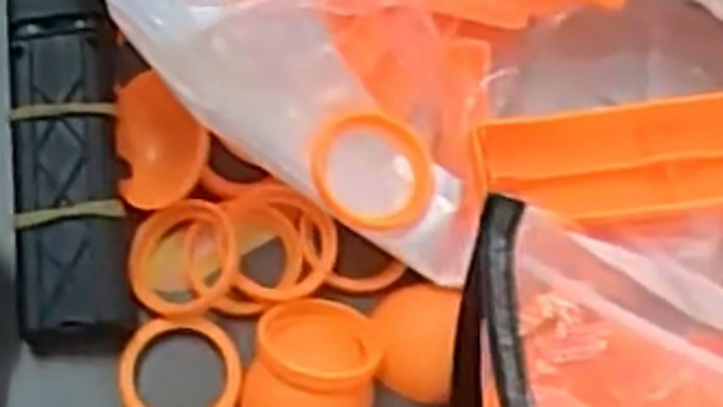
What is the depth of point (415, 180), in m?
0.356
